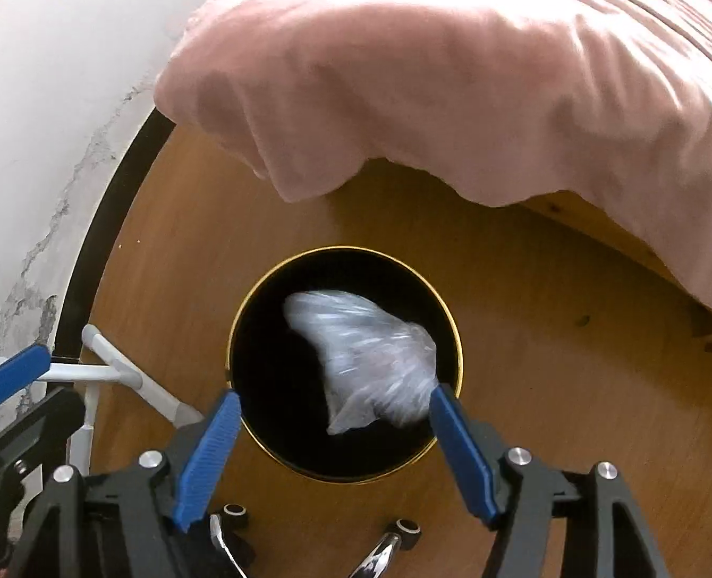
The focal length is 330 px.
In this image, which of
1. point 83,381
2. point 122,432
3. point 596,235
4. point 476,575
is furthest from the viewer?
point 122,432

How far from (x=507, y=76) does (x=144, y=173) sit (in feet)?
3.242

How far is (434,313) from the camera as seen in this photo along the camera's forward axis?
32.2 cm

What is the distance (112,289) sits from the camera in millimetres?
729

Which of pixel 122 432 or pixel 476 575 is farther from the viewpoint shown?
pixel 122 432

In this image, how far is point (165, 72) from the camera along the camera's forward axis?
0.242 metres

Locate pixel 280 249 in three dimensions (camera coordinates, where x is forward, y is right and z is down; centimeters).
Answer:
(63.8, -15.0, -7.9)

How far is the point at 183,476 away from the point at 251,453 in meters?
0.591

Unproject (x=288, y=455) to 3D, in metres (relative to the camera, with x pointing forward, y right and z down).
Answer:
(0.310, -0.071, 0.177)

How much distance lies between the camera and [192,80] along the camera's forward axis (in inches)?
9.11

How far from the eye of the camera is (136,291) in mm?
702

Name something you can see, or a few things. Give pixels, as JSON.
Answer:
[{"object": "clear plastic wrapper", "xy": [366, 367]}]

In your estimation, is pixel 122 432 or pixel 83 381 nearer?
pixel 83 381

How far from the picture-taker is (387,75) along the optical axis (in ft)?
0.628

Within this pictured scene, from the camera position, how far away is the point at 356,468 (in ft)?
1.005

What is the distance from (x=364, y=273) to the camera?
37.1cm

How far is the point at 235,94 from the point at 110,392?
832 millimetres

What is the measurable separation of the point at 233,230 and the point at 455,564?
836mm
